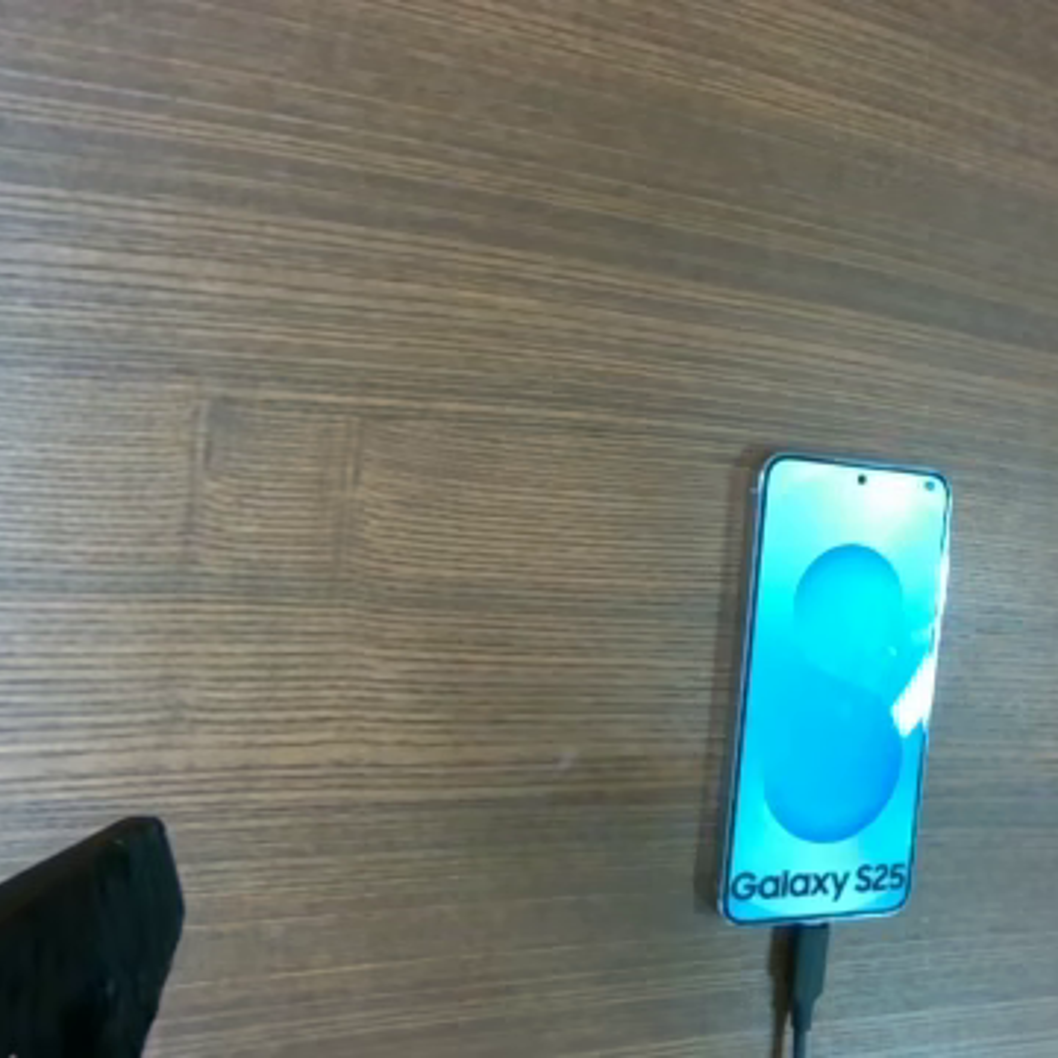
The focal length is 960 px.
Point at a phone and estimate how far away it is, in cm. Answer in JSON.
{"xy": [844, 606], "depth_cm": 30.1}
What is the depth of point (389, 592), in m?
0.256
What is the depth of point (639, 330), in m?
0.280
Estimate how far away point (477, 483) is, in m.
0.264
